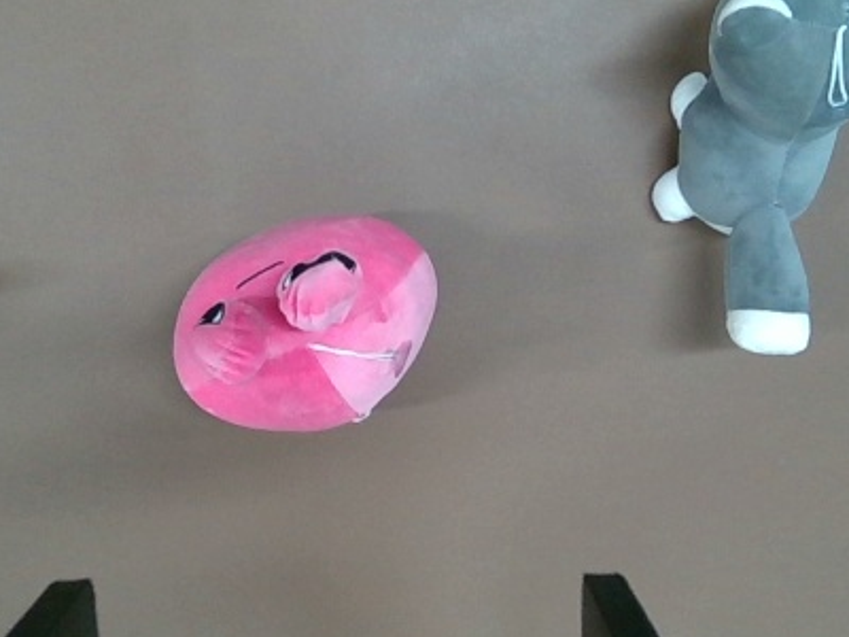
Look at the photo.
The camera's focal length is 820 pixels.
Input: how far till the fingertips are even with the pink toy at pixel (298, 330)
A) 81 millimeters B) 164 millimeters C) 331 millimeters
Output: C
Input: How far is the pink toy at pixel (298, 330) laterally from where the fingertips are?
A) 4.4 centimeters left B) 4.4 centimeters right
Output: A
